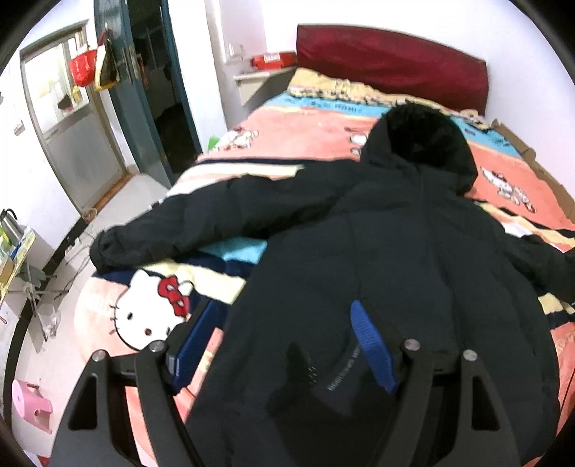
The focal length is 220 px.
Along the optical axis, the point at (256, 77) is offset behind the point at (242, 133) by 35.6 centimetres.
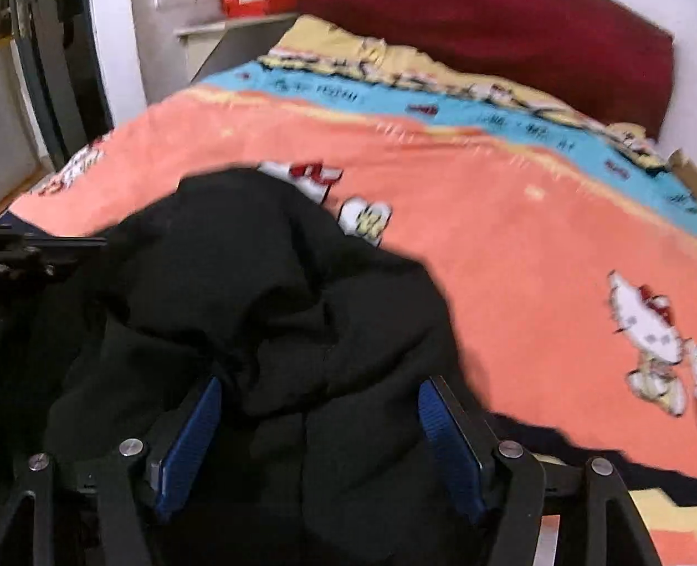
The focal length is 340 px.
Along the optical axis, the point at (473, 294) is offset behind the point at (269, 422) by 19.1 centimetres.
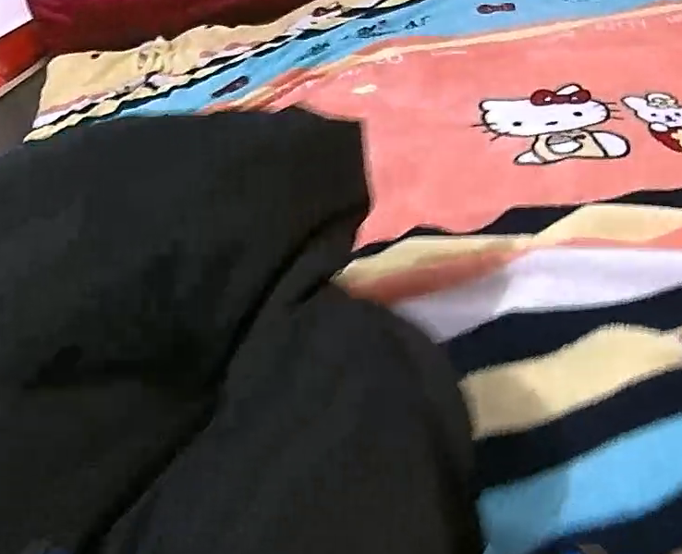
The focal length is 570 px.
Along the optical axis, the point at (444, 120) is offset behind the point at (407, 292) by 24.1 centimetres.
